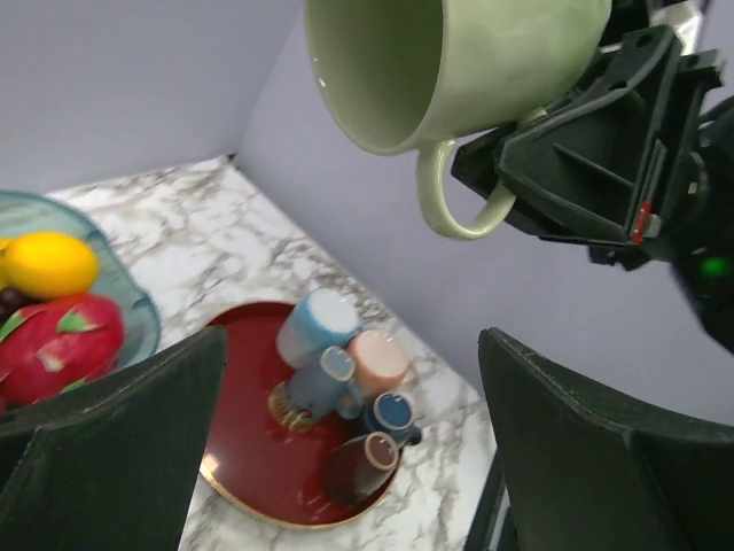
Input: Which side is the cream mug at (419, 75) on compared to the red plate at (260, 465) in the image, right or left?
Output: right
Input: With respect to the picture, does the red plate at (260, 465) head down or up to reach the cream mug at (419, 75)?
Output: up
Input: The cream mug at (419, 75) is the target. Does the red plate at (260, 465) need to go farther from the camera or closer to it to reach it? Answer with one word.
Output: closer
